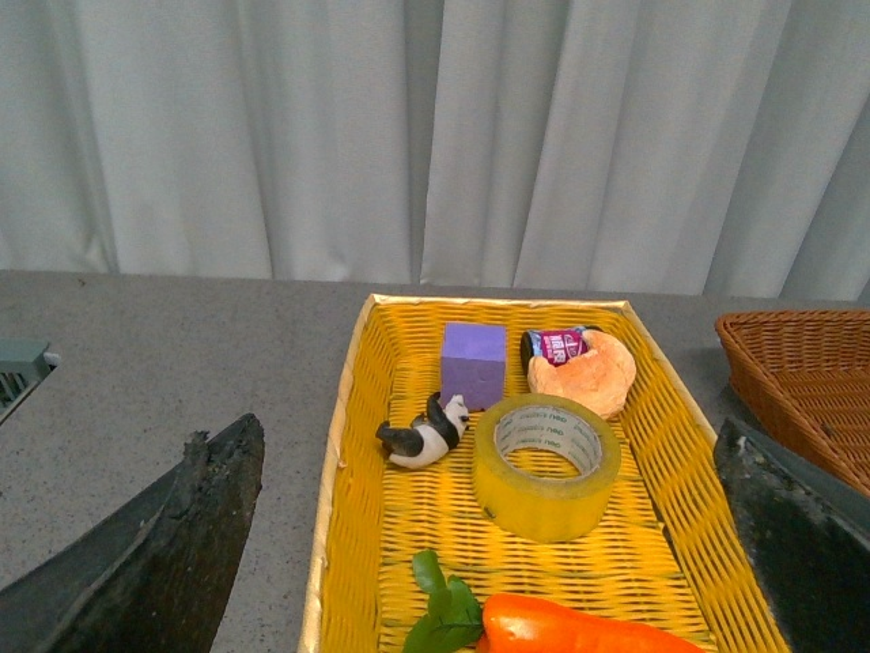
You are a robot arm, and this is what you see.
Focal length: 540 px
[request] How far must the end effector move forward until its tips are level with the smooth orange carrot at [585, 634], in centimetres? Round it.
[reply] 10 centimetres.
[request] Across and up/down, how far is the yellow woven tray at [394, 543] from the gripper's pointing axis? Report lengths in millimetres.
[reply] Left: 38 millimetres / down: 252 millimetres.
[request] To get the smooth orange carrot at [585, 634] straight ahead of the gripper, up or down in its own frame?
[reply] Down.
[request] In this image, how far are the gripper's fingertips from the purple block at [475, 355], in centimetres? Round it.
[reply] 37 centimetres.
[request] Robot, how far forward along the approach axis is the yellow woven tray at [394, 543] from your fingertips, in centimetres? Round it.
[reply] 18 centimetres.
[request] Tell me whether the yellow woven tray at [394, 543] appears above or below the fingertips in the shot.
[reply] Below.
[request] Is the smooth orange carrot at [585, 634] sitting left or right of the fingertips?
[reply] Right.
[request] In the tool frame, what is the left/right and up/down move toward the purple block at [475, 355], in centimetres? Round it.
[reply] Right: 3 centimetres / down: 19 centimetres.
